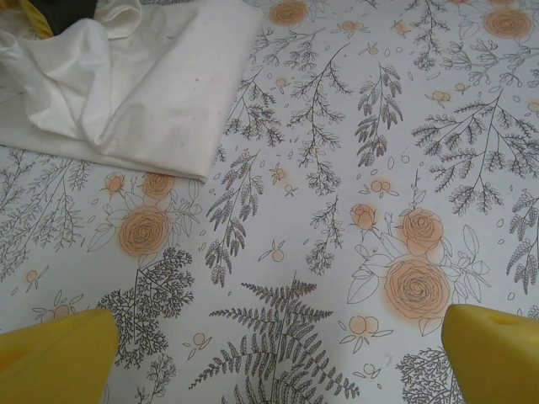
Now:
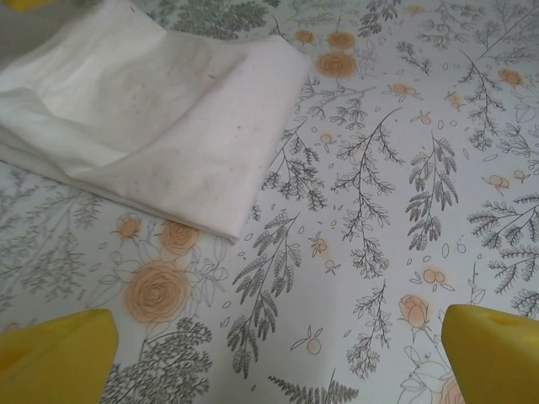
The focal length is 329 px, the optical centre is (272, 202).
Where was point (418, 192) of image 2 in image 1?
[366, 116]
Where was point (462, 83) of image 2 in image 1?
[408, 11]
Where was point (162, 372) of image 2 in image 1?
[155, 291]
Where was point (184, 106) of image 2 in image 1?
[147, 71]
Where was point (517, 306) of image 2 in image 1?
[454, 200]
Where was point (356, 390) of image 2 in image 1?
[315, 284]
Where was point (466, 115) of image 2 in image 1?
[411, 40]
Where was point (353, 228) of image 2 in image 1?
[308, 156]
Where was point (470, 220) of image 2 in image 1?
[413, 134]
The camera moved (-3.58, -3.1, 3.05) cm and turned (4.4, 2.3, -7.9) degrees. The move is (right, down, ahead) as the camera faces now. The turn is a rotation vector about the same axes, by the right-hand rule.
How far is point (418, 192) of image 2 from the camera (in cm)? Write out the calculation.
Match in image 1: (366, 116)
Lens distortion: small
With the camera's turn undone = (366, 116) rotated by (-4.4, -2.3, 7.9) degrees = (359, 156)
Shift in x = 359 − 418 = -59 px
Pixels from centre = 359 − 272 = 87 px
Depth = (focal length × move right − pixels from centre × move ahead) ÷ shift = (329 × (-3.58) − 87 × 3.05) ÷ (-59) = (-1177.82 − 265.35) ÷ (-59) = -1443.17 ÷ (-59) = 24.5 cm
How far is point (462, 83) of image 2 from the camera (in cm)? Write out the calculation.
Match in image 1: (408, 11)
Lens distortion: small
With the camera's turn undone = (408, 11) rotated by (-4.4, -2.3, 7.9) degrees = (410, 64)
Shift in x = 410 − 462 = -52 px
Pixels from centre = 410 − 272 = 138 px
Depth = (focal length × move right − pixels from centre × move ahead) ÷ shift = (329 × (-3.58) − 138 × 3.05) ÷ (-52) = (-1177.82 − 420.9) ÷ (-52) = -1598.72 ÷ (-52) = 30.7 cm
